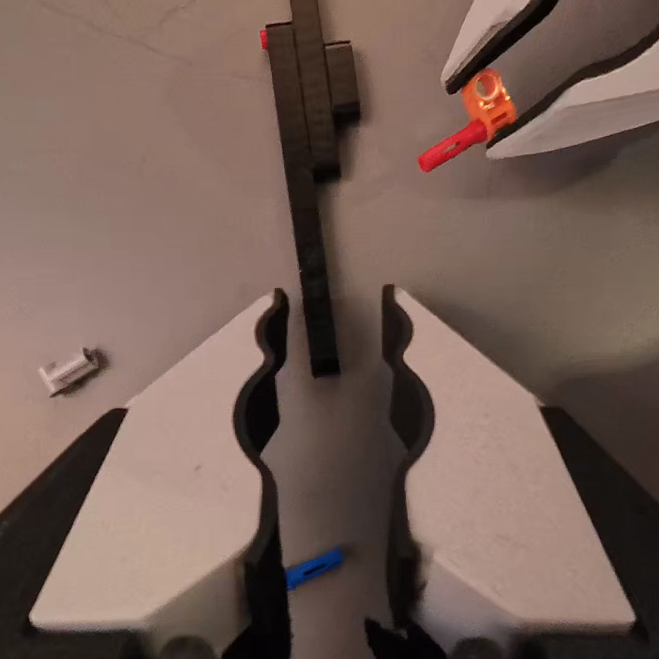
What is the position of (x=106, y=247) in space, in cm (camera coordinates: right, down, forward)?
(-6.6, -2.3, 16.6)

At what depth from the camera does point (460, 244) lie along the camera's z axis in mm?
163

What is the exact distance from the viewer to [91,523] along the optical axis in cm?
7.3

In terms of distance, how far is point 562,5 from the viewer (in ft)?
0.553

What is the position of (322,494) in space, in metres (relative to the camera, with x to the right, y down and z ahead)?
(-0.002, 0.048, 0.157)

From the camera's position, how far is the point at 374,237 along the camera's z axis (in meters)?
0.164

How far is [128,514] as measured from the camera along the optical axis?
0.242ft

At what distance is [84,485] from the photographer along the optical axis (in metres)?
0.079

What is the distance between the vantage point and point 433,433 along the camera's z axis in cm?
8.7

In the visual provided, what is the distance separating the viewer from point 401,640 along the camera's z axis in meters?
0.151

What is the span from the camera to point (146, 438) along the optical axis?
0.087 meters
